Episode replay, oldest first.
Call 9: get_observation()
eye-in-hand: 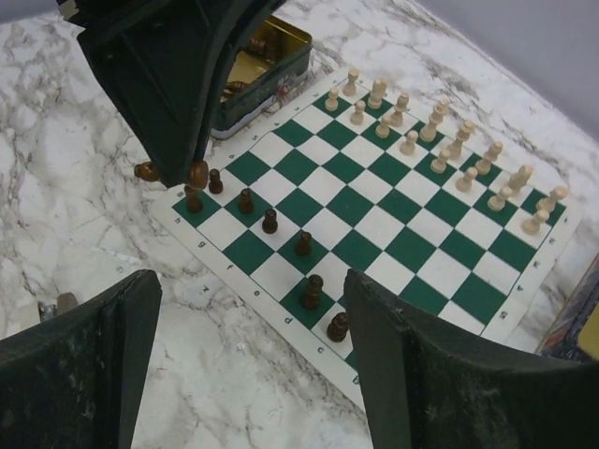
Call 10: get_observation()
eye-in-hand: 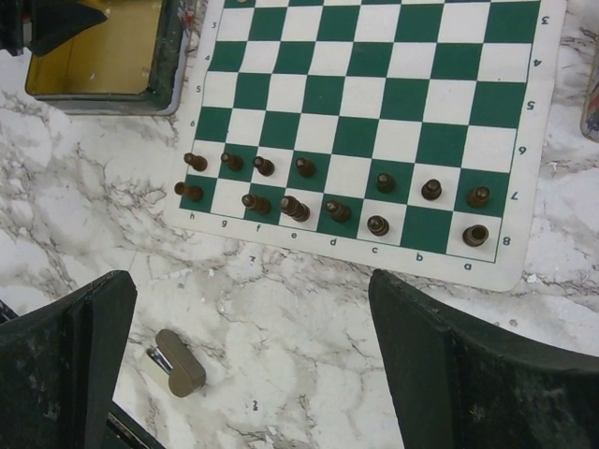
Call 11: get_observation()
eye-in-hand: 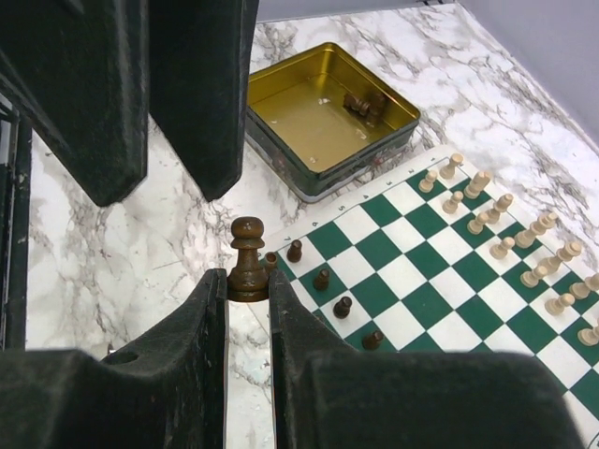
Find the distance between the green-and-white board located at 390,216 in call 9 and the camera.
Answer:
426 mm
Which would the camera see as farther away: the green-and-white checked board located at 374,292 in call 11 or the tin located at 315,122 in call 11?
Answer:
the tin
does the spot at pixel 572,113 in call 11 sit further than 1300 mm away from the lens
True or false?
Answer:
false
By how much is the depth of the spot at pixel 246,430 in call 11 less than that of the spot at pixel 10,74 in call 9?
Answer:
157 mm
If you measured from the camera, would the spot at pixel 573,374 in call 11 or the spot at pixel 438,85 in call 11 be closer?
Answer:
the spot at pixel 573,374 in call 11
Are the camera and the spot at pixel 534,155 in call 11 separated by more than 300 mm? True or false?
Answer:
true
